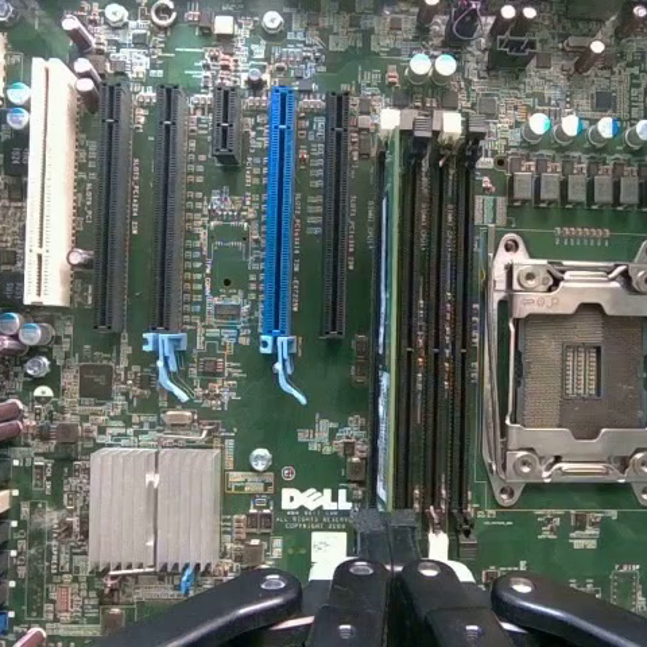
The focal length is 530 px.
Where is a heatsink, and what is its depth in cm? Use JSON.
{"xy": [152, 498], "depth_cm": 19.0}
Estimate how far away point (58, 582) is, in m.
0.195
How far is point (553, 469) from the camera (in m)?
0.200
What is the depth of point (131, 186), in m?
0.198
